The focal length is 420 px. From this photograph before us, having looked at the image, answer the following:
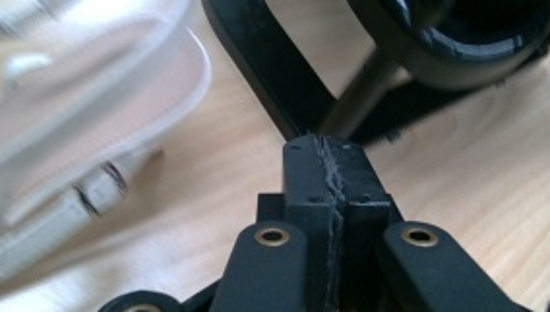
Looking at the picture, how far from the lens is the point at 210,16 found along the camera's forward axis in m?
0.27

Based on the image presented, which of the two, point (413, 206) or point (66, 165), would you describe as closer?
point (66, 165)

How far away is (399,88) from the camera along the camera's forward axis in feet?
0.91

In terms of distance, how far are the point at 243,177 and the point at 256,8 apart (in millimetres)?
119

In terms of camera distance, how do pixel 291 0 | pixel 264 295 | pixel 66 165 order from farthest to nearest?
1. pixel 291 0
2. pixel 66 165
3. pixel 264 295

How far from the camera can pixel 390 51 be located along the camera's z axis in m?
0.17

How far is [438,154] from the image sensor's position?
27.8cm

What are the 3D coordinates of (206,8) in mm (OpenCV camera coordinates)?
(-44, -95, 274)

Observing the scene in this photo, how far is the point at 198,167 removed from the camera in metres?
0.22

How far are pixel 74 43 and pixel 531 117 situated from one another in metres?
0.33

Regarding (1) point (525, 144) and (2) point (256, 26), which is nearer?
(2) point (256, 26)

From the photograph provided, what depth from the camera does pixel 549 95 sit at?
34.8 cm

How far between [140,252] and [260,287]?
144mm

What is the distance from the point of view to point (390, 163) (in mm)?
261

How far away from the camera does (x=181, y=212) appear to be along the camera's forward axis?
0.21m

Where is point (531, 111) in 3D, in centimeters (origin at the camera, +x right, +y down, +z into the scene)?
(20.3, -3.5, 33.0)

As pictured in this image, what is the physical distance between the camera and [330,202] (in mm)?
84

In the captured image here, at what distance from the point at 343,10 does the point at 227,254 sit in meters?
0.21

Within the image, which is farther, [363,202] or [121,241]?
[121,241]

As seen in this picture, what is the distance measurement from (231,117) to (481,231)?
0.17 meters

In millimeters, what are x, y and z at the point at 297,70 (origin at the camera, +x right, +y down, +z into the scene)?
(14, -52, 258)

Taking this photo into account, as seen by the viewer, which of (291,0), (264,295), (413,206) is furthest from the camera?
(291,0)

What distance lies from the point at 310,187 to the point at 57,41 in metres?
0.20
